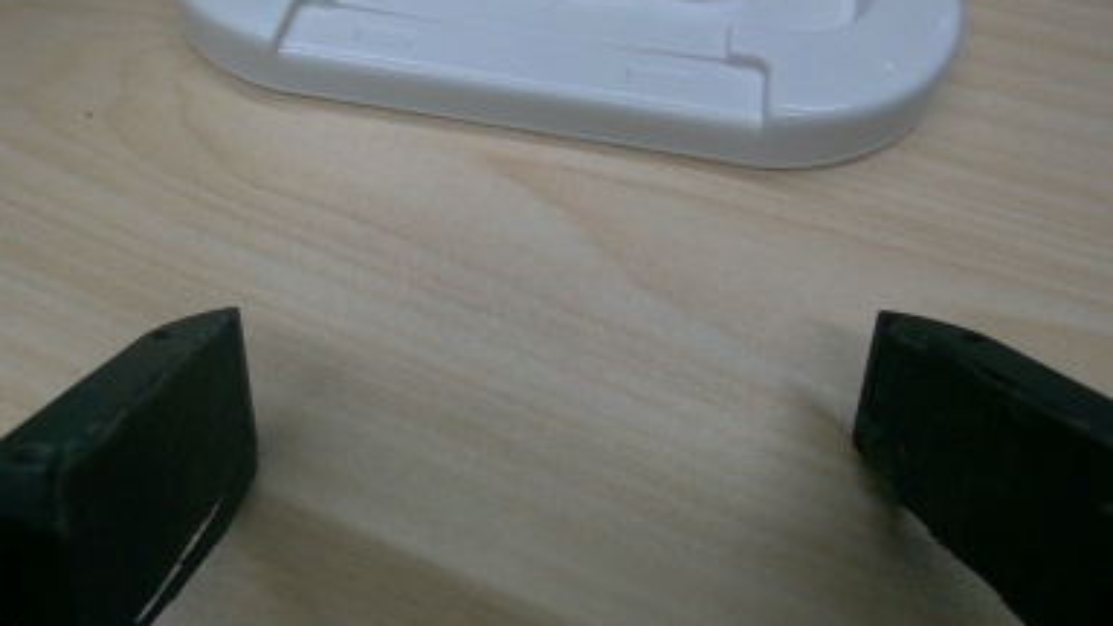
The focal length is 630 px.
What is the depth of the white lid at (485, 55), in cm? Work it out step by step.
Physical span: about 14.6 cm
Edges: (207, 55), (952, 55)
Apparent span = 952 - 207 = 745 px
Depth = focal length * physical span / apparent span = 630 * 14.6 / 745 = 12.3 cm
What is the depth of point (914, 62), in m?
0.116
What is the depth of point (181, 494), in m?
0.067
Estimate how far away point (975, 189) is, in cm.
11.8
